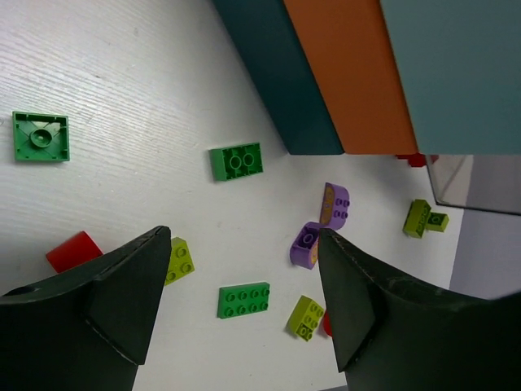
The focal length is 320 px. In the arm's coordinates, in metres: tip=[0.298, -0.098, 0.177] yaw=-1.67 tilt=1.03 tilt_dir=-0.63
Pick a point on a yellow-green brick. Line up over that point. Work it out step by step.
Yellow-green brick: at (306, 315)
Going straight down, the gripper lands at: (126, 209)
Error right in the image: about 0.212 m
Error up in the image: about -0.145 m
Image right, in the arm's axes = (cos(yaw), sin(yaw)) = (cos(-1.67), sin(-1.67)) = (-0.099, -0.995)
Image up, in the arm's axes = (-sin(yaw), cos(yaw)) = (0.995, -0.099)
Move = error right * image right + error up * image up = 0.212 * (-0.099, -0.995) + (-0.145) * (0.995, -0.099) = (-0.165, -0.197) m
Target = tip + move = (0.298, -0.098) + (-0.165, -0.197) = (0.133, -0.295) m
Distance to move = sqrt((-0.165)^2 + (-0.197)^2) = 0.257 m
Lined up before the move (within 0.02 m)? 0.257 >= 0.02, so no
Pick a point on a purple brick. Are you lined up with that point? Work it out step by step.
Purple brick: at (335, 203)
Going straight down, the gripper lands at: (126, 209)
Error right in the image: about 0.257 m
Error up in the image: about -0.004 m
Image right, in the arm's axes = (cos(yaw), sin(yaw)) = (cos(-1.67), sin(-1.67)) = (-0.099, -0.995)
Image up, in the arm's axes = (-sin(yaw), cos(yaw)) = (0.995, -0.099)
Move = error right * image right + error up * image up = 0.257 * (-0.099, -0.995) + (-0.004) * (0.995, -0.099) = (-0.029, -0.255) m
Target = tip + move = (0.298, -0.098) + (-0.029, -0.255) = (0.269, -0.353) m
Distance to move = sqrt((-0.029)^2 + (-0.255)^2) = 0.257 m
Lined up (within 0.02 m)? 0.257 >= 0.02, so no
